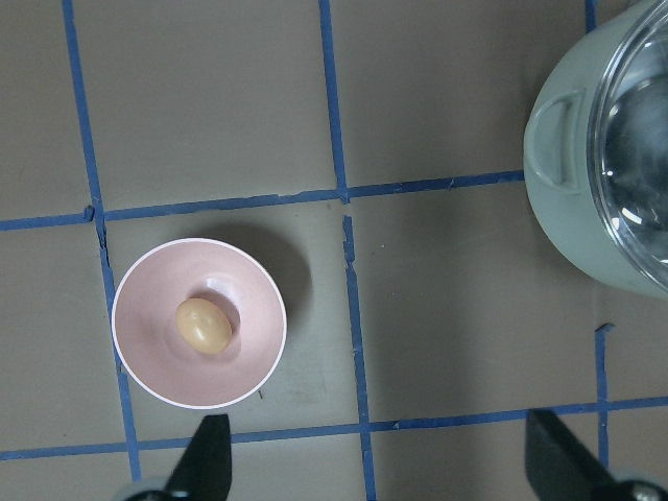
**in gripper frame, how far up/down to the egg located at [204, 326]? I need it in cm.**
Down: 4.2 cm.

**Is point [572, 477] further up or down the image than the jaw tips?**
Down.

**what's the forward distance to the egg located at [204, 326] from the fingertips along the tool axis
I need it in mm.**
281 mm.

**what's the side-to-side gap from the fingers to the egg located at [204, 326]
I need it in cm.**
Left: 13.7 cm.

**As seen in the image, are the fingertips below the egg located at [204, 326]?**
Yes.

